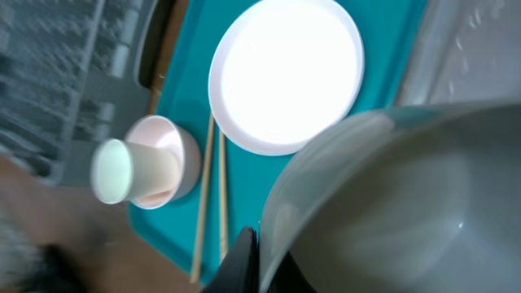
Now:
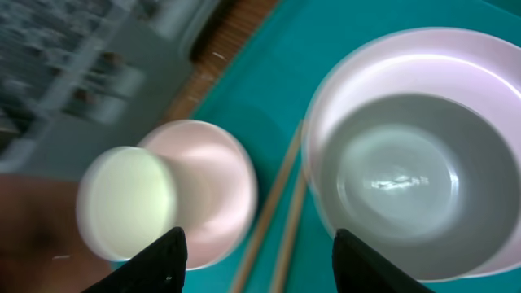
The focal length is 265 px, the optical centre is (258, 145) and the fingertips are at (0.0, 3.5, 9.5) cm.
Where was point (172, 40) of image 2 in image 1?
[123, 77]
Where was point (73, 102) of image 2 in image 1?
[78, 133]
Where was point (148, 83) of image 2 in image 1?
[121, 109]
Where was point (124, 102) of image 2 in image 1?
[108, 125]
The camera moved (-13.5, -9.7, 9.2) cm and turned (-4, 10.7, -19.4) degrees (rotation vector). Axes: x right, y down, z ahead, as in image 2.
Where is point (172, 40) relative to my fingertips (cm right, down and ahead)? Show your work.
Match in image 1: (123, 77)
Lens distortion: small
Corrected for the turn = (123, 77) rotated by (4, -10.7, 19.4) degrees = (89, -9)
Parallax in x = 89 − 172 = -83 px
Pixels from centre = 89 − 258 = -169 px
Depth = (focal length × move right − pixels from centre × move ahead) ÷ parallax = (265 × (-13.5) − (-169) × 9.2) ÷ (-83) = (-3577.5 − (-1554.8)) ÷ (-83) = -2022.7 ÷ (-83) = 24.4 cm
Right of the camera = (x − centre x) × depth ÷ focal length = (172 − 258) × 24.4 ÷ 265 = -7.9 cm
Down from the camera = (y − centre y) × depth ÷ focal length = (40 − 145) × 24.4 ÷ 265 = -9.7 cm
Offset = (right, down, depth) − fingertips = (-7.9, -9.7, 24.4) − (0.0, 3.5, 9.5) = (-7.9, -13.2, 14.9) cm
Would the fingertips close on that exact spot? no
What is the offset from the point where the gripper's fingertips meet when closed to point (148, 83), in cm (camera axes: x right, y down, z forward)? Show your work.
Match in image 1: (121, 109)
Lens distortion: small
Corrected for the turn = (121, 109) rotated by (4, -10.7, 19.4) degrees = (75, 26)
Parallax in x = 75 − 148 = -73 px
Pixels from centre = 75 − 258 = -183 px
Depth = (focal length × move right − pixels from centre × move ahead) ÷ parallax = (265 × (-13.5) − (-183) × 9.2) ÷ (-73) = (-3577.5 − (-1683.6)) ÷ (-73) = -1893.9 ÷ (-73) = 25.9 cm
Right of the camera = (x − centre x) × depth ÷ focal length = (148 − 258) × 25.9 ÷ 265 = -10.8 cm
Down from the camera = (y − centre y) × depth ÷ focal length = (83 − 145) × 25.9 ÷ 265 = -6.1 cm
Offset = (right, down, depth) − fingertips = (-10.8, -6.1, 25.9) − (0.0, 3.5, 9.5) = (-10.8, -9.6, 16.4) cm
Would the fingertips close on that exact spot? no
